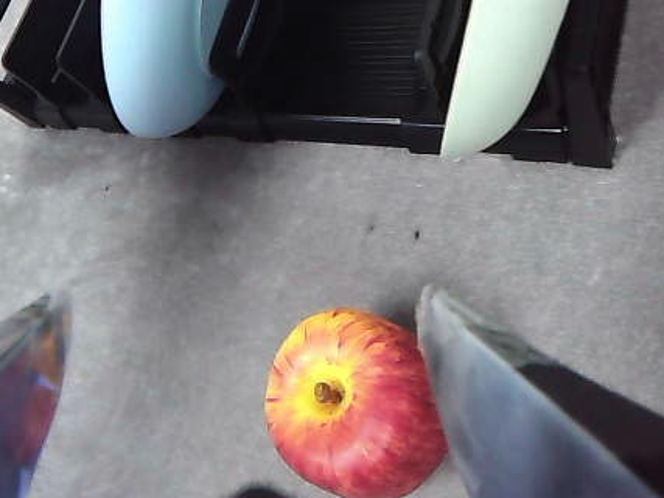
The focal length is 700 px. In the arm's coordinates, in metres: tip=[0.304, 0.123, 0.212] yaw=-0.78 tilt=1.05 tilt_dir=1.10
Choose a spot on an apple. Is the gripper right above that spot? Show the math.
Apple: pixel (356, 405)
Where the gripper would land: (475, 489)
Offset right in the picture ≈ -0.025 m
Offset up in the picture ≈ 0.020 m
Picture right, in the arm's axes = (cos(yaw), sin(yaw)) = (cos(-0.78), sin(-0.78)) = (0.711, -0.703)
Picture up, in the arm's axes = (-sin(yaw), cos(yaw)) = (0.703, 0.711)
Move = offset right × picture right + offset up × picture up = -0.025 × (0.711, -0.703) + 0.020 × (0.703, 0.711) = (-0.004, 0.032) m
New position = tip + move = (0.304, 0.123) + (-0.004, 0.032) = (0.300, 0.155) m
Length of the move = √((-0.004)² + 0.032²) = 0.032 m
Lined up (within 0.02 m)? 0.032 ≥ 0.02, so no
